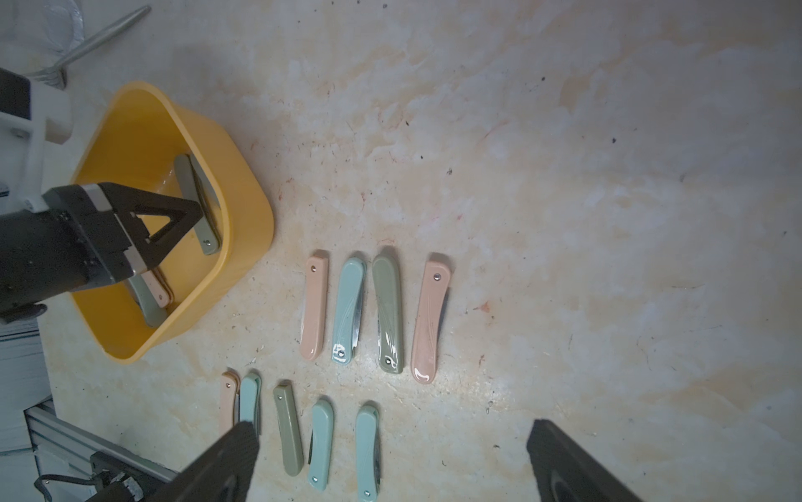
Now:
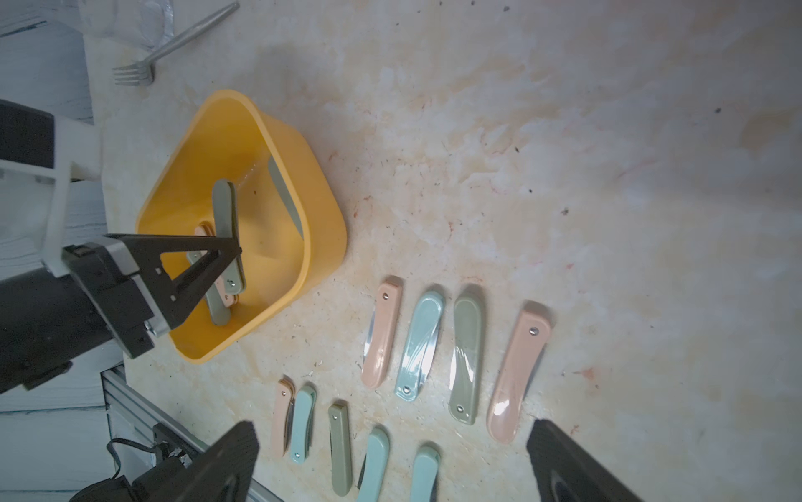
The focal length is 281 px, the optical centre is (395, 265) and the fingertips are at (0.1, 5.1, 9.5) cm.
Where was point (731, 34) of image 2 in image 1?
[544, 20]
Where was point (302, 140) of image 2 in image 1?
[221, 131]
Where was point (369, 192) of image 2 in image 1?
[290, 174]
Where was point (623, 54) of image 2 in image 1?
[475, 38]
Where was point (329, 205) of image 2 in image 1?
[251, 187]
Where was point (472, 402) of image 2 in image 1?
[397, 353]
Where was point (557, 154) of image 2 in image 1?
[438, 124]
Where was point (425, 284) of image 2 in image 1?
[347, 253]
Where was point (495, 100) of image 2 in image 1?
[385, 82]
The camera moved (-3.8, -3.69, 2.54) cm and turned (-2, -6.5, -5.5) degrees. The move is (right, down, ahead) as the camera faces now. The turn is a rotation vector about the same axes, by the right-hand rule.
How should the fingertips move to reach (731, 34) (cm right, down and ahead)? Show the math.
In image 1: (544, 20)
Lens distortion: small
Without the rotation = (544, 20) rotated by (2, 6.5, 5.5) degrees = (620, 1)
Disparity in x = 620 - 731 = -111 px
Pixels from centre = 620 - 395 = 225 px
Depth = (focal length × move right - pixels from centre × move ahead) / disparity = (281 × (-3.8) - 225 × 2.54) / (-111) = (-1067.8 - 571.5) / (-111) = -1639.3 / (-111) = 14.8 cm
Right of the camera ≈ 17.6 cm
Down from the camera ≈ -11.3 cm
From the fingertips = (right, down, depth) - fingertips = (17.6, -11.3, 14.8) - (0.1, 5.1, 9.5) = (17.5, -16.4, 5.3) cm
Between the fingers? no
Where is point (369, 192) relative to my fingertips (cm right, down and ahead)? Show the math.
In image 1: (290, 174)
Lens distortion: small
Without the rotation = (290, 174) rotated by (2, 6.5, 5.5) degrees = (333, 158)
Disparity in x = 333 - 369 = -36 px
Pixels from centre = 333 - 395 = -62 px
Depth = (focal length × move right - pixels from centre × move ahead) / disparity = (281 × (-3.8) - (-62) × 2.54) / (-36) = (-1067.8 - (-157.48)) / (-36) = -910.32 / (-36) = 25.3 cm
Right of the camera ≈ -2.4 cm
Down from the camera ≈ -6.2 cm
From the fingertips = (right, down, depth) - fingertips = (-2.4, -6.2, 25.3) - (0.1, 5.1, 9.5) = (-2.5, -11.3, 15.8) cm
Between the fingers? no
